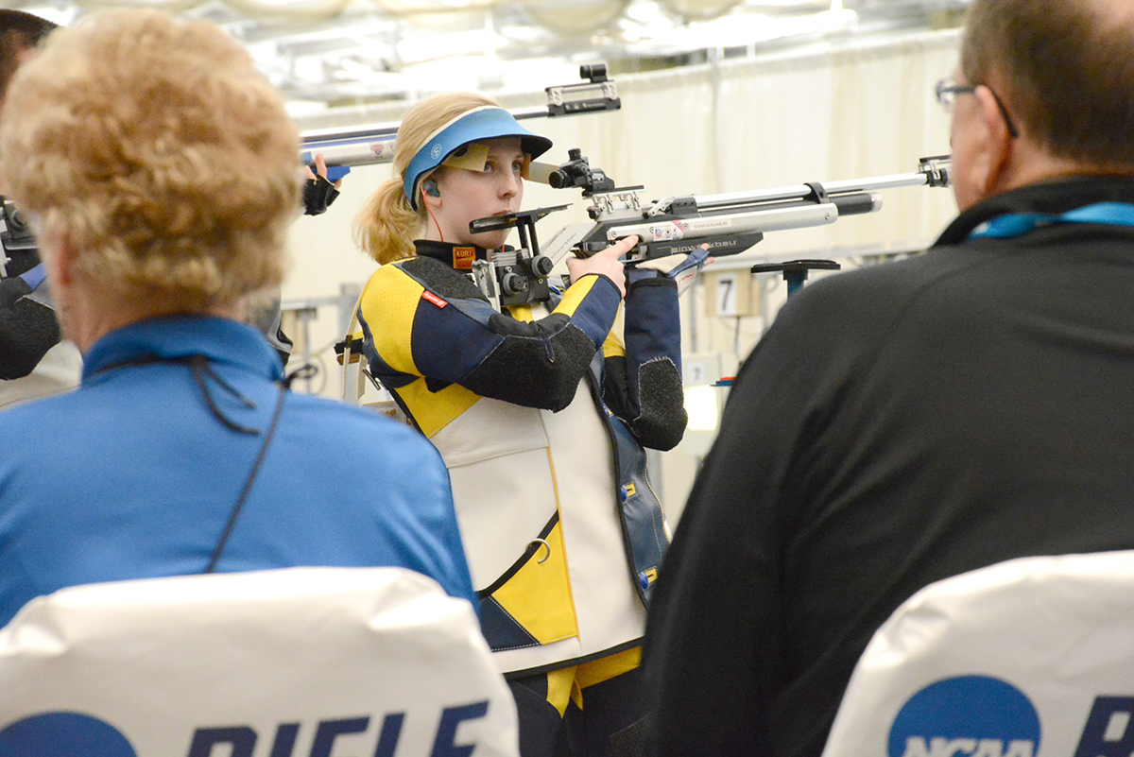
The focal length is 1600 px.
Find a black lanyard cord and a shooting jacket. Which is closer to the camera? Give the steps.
Black lanyard cord: at (200, 382), depth ≈ 161.1 cm
Shooting jacket: at (539, 442), depth ≈ 241.2 cm
Compare the depths: 161.1 < 241.2
Closer: black lanyard cord
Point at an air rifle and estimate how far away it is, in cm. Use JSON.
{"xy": [673, 221], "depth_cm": 296.2}
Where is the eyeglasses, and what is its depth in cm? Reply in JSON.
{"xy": [956, 89], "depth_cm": 170.7}
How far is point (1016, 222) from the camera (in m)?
1.653
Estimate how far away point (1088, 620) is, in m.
1.524
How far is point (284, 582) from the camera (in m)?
1.517
